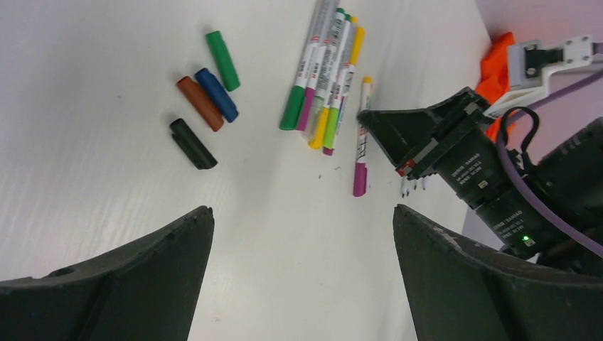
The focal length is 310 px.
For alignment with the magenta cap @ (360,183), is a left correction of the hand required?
nope
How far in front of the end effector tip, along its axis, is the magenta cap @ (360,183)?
Still 14.4 centimetres.
